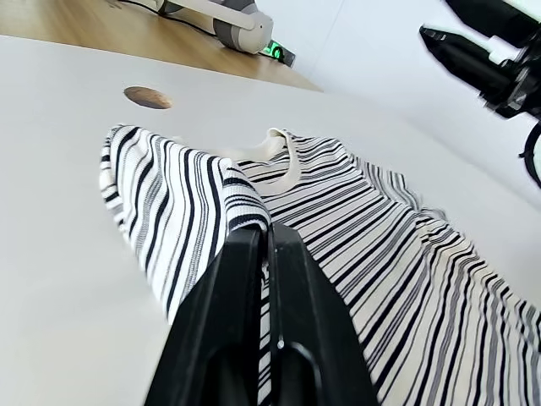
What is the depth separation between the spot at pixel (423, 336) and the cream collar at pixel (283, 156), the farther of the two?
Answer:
10.8 cm, approximately.
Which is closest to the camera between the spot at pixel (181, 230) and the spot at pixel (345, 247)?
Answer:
The spot at pixel (181, 230) is closest.
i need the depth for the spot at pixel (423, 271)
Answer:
That's 24.2 cm.
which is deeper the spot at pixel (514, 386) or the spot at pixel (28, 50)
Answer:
The spot at pixel (28, 50) sits farther back.
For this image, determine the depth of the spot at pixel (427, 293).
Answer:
Close to 22.0 cm.
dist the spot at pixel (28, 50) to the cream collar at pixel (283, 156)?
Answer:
Around 28.0 cm.
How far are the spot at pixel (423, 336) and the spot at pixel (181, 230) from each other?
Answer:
Close to 18.1 cm.
